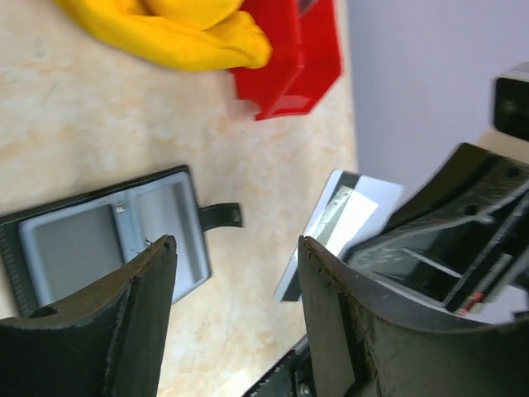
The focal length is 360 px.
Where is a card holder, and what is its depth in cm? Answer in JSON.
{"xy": [69, 240], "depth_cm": 20.8}
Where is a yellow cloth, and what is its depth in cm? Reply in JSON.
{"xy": [183, 47], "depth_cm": 25.3}
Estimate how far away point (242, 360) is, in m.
0.368
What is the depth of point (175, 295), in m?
0.278
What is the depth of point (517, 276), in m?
0.240
